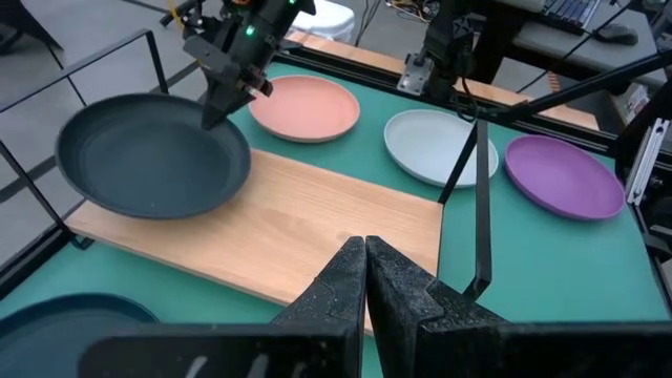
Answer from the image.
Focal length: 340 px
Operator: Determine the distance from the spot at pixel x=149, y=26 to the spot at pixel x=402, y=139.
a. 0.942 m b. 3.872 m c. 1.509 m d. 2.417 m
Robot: d. 2.417 m
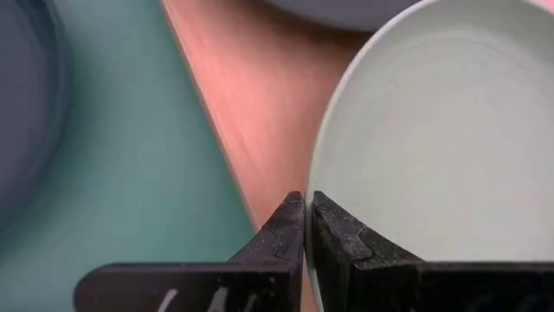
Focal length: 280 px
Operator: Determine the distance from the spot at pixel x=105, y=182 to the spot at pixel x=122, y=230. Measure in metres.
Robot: 0.026 m
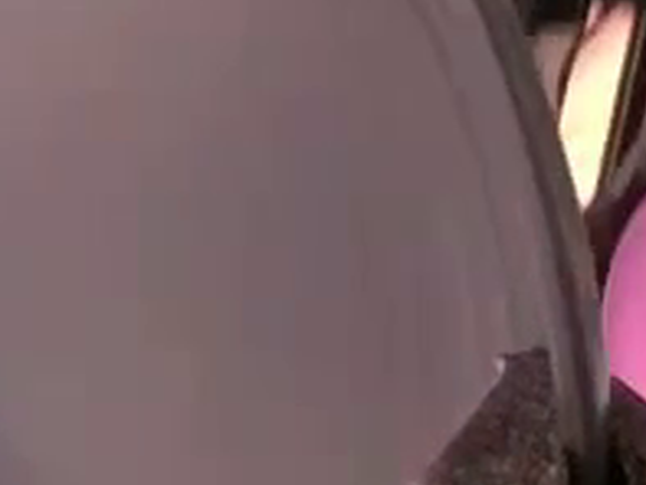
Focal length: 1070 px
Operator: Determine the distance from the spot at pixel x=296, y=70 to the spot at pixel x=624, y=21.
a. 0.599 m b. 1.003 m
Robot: a. 0.599 m
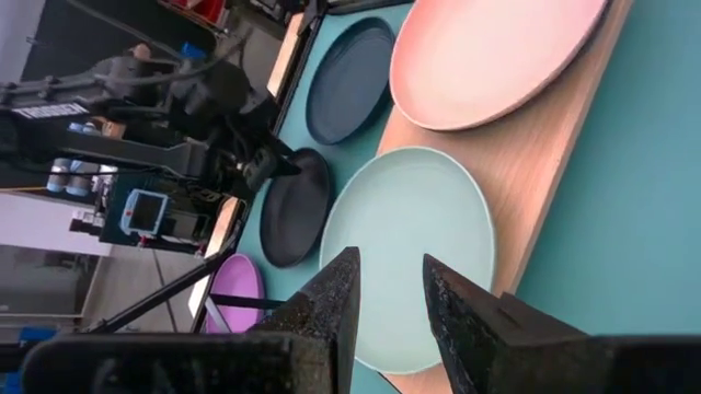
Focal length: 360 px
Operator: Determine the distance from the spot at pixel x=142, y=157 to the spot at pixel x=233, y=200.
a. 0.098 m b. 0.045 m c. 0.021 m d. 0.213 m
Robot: d. 0.213 m
